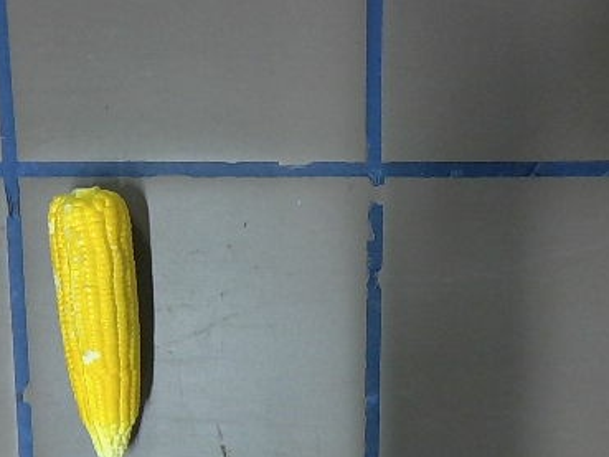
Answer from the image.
How far apart are pixel column 132, row 434 and pixel column 420, row 337 in real space, point to point, in centimetres? Format: JSON
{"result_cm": 20.8}
I'd like to know the distance between pixel column 426, row 25 and pixel column 47, row 157. Answer in centimetres. Format: JSON
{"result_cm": 25.7}
Distance of pixel column 576, row 253 from the lens, in centimetres? Format: JSON
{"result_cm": 49.7}
What depth does the camera see pixel column 47, row 240 at, in centimetres? Format: JSON
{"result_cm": 50.6}
Compute the norm of the vector from pixel column 47, row 240 to pixel column 340, row 63. Answer in centimetres. Format: JSON
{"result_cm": 22.4}
I'd like the distance from the camera to pixel column 426, row 25. Answer in centimetres. Format: JSON
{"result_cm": 48.4}
